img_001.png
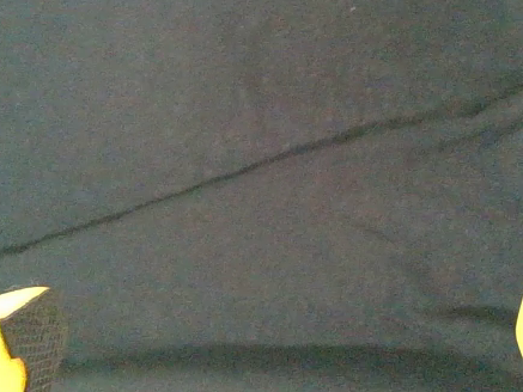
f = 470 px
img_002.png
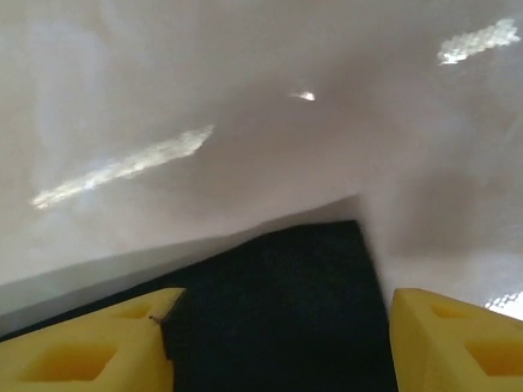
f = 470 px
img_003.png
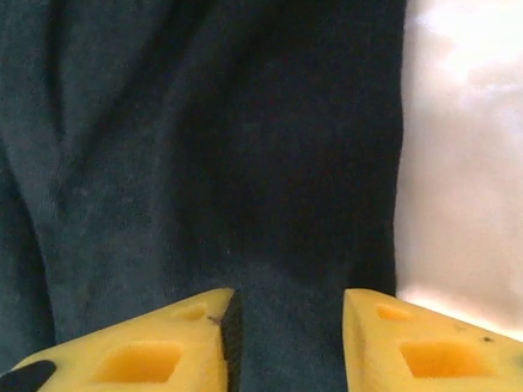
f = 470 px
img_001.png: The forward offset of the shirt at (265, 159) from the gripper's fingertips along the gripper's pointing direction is 135 mm.
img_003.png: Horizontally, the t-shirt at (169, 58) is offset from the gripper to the left.
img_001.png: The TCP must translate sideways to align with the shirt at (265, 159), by 12 mm to the left.
